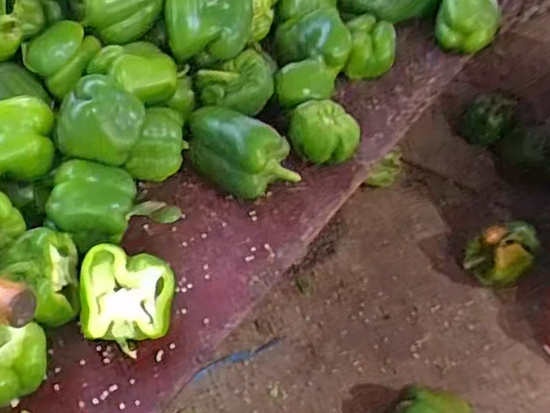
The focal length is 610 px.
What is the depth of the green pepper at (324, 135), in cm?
75.0
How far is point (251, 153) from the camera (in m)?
0.68
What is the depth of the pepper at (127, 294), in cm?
58.3
